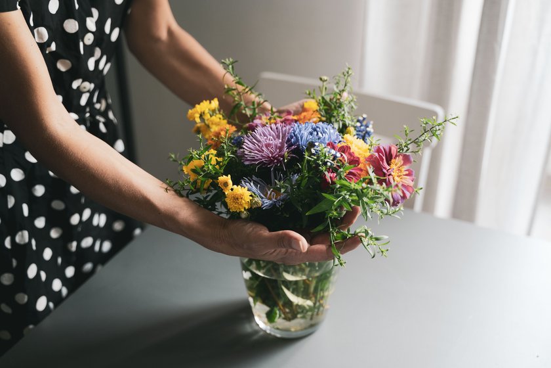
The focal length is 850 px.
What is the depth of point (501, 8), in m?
1.510
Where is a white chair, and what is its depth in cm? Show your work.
Pixel: (369, 106)
Endpoints: (260, 73), (431, 146)
Apparent span = √((431 - 260)² + (146 - 73)²) = 186 px
Physical span ≈ 32.7 cm
Depth = focal length · physical span / apparent span = 850 · 32.7 / 186 = 149.4 cm
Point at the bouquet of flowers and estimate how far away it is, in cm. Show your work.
Pixel: (297, 179)
Endpoints: (167, 181), (413, 185)
Apparent span = √((413 - 167)² + (185 - 181)²) = 246 px
Physical span ≈ 28.5 cm
Depth = focal length · physical span / apparent span = 850 · 28.5 / 246 = 98.5 cm
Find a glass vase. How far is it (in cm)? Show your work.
Pixel: (288, 295)
Endpoints: (246, 290), (326, 300)
Apparent span = √((326 - 246)² + (300 - 290)²) = 81 px
Physical span ≈ 10.2 cm
Depth = focal length · physical span / apparent span = 850 · 10.2 / 81 = 107.0 cm
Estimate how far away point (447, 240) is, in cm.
129.6
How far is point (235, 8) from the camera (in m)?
1.901
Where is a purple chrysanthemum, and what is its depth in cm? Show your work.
Pixel: (265, 145)
Endpoints: (243, 158), (292, 127)
Apparent span = √((292 - 243)² + (158 - 127)²) = 58 px
Physical span ≈ 6.7 cm
Depth = focal length · physical span / apparent span = 850 · 6.7 / 58 = 98.2 cm
